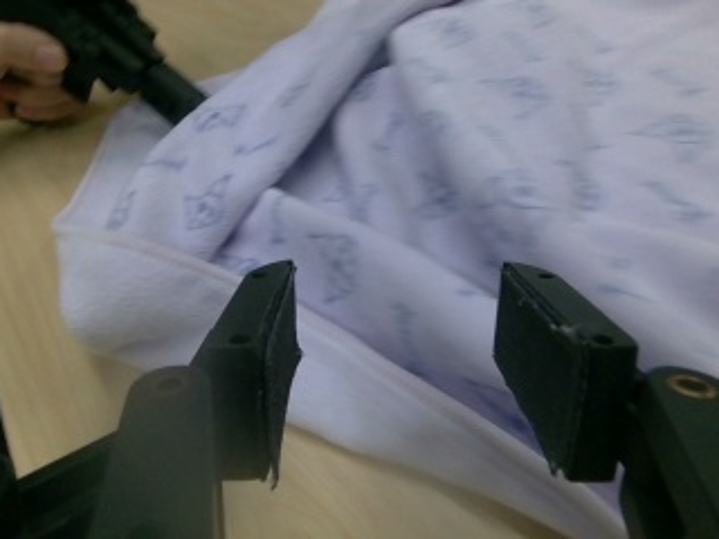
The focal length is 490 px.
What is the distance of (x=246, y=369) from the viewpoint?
2.77 inches

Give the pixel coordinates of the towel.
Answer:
[556,147]

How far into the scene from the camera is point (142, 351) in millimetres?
202

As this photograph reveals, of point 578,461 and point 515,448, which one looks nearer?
point 578,461

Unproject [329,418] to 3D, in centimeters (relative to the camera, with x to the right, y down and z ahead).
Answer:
(-1.1, 5.5, 17.8)

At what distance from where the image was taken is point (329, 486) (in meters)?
0.172

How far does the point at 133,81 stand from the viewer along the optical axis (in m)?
0.313

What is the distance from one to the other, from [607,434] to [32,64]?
35.7 cm

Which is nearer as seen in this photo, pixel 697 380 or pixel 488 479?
pixel 697 380

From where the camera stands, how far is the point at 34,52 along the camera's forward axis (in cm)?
29.1

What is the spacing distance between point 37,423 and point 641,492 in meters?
0.227

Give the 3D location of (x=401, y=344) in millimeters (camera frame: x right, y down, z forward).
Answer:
(15, 27, 177)

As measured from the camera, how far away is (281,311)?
8.5cm

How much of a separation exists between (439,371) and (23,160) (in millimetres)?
347

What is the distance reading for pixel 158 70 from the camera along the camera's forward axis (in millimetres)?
315

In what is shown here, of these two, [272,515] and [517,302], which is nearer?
[517,302]

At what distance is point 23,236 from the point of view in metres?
0.293

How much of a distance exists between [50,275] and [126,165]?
8.8cm
